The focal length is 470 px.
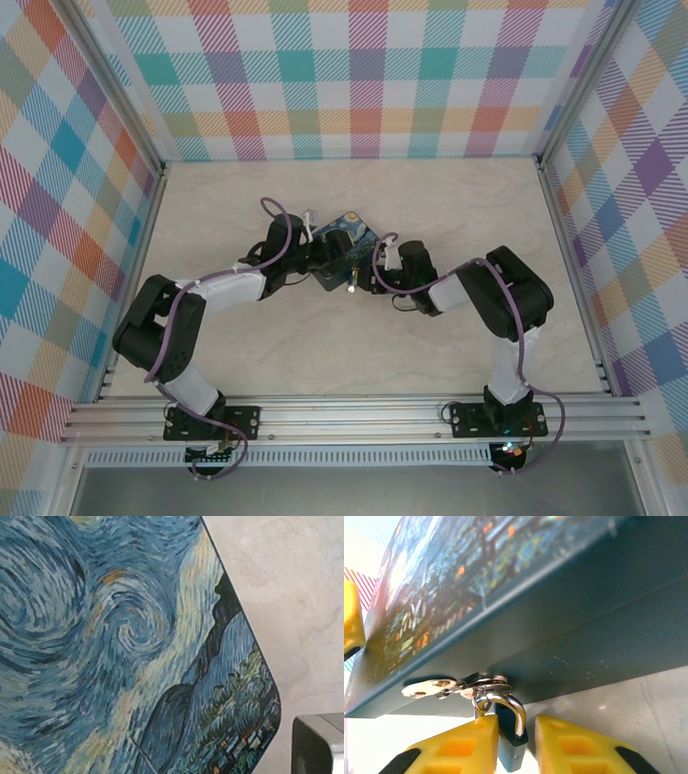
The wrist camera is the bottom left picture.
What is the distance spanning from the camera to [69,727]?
11.2 cm

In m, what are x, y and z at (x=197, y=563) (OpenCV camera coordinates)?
(0.008, -0.026, 0.157)

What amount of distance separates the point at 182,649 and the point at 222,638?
2.1 cm

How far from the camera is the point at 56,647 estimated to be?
11.3 cm

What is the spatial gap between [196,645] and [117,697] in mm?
36

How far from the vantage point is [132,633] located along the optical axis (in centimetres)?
13.1

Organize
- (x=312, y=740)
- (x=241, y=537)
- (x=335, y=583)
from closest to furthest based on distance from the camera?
(x=312, y=740)
(x=241, y=537)
(x=335, y=583)

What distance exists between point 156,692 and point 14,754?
1.79 inches

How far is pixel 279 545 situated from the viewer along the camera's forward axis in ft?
1.200

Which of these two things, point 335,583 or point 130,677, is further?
point 335,583

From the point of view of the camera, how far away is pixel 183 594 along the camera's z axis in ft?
0.489

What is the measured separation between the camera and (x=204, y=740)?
146 mm

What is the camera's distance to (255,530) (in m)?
0.343

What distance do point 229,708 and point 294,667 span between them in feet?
0.675

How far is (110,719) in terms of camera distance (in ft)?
0.399

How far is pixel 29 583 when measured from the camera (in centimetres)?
11.1

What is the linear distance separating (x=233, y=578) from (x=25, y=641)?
0.722 ft

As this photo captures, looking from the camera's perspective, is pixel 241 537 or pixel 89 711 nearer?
pixel 89 711

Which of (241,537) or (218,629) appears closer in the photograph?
(218,629)

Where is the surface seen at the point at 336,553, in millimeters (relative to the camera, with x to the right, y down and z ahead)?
(156, -86, 446)

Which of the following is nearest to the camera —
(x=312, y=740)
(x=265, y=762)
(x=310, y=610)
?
(x=312, y=740)

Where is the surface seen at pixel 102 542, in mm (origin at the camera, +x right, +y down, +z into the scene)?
(-17, -26, 129)
